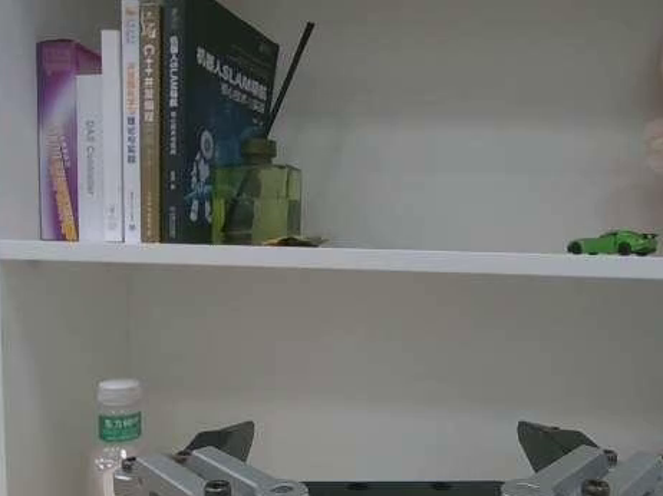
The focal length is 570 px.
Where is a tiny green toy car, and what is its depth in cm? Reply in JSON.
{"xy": [616, 241], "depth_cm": 52.7}
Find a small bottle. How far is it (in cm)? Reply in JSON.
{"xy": [118, 394], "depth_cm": 55.9}
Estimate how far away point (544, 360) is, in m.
0.72
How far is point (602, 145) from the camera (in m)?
0.69
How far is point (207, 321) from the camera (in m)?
0.76
